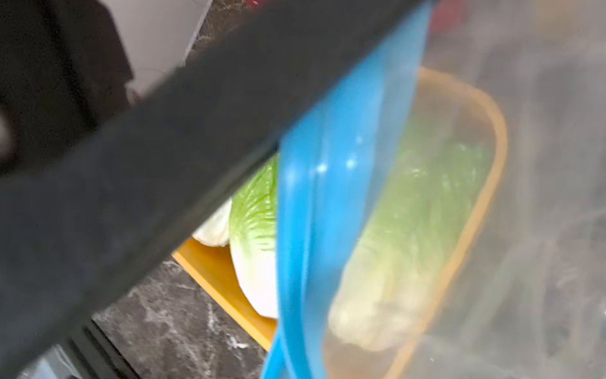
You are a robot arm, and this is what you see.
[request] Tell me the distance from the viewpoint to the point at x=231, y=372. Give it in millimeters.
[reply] 465 mm
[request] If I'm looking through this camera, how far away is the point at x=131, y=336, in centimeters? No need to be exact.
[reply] 57 cm
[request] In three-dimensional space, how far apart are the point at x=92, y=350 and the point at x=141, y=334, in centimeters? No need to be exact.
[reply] 10 cm
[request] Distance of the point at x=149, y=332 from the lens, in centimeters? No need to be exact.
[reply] 55 cm
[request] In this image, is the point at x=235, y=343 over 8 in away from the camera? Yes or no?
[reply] Yes
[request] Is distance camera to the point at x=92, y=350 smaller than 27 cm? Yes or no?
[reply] No
